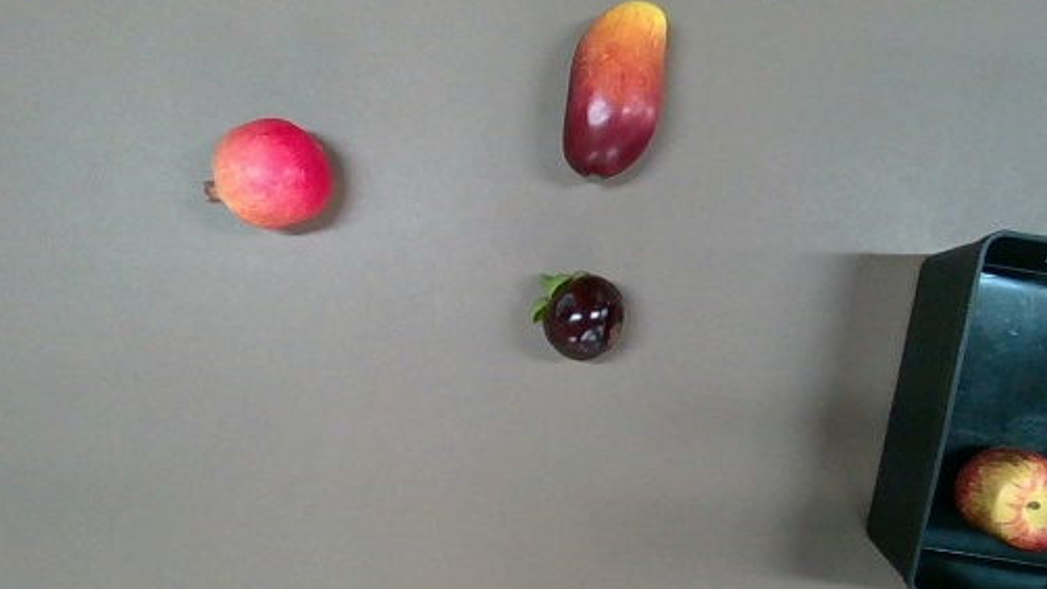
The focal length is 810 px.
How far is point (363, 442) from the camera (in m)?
0.627
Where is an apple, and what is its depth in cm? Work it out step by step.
Pixel: (1018, 498)
Opposite edges: (998, 540), (1040, 456)
Size in the image = sqrt((1040 - 998)^2 + (540 - 456)^2) = 94 px
Real size ≈ 6.5 cm
Depth = focal length * real size / size in the image = 810 * 6.5 / 94 = 56.0 cm
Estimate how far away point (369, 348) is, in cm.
61.8
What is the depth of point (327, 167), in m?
0.568
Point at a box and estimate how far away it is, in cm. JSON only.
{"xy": [1033, 354], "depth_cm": 60.2}
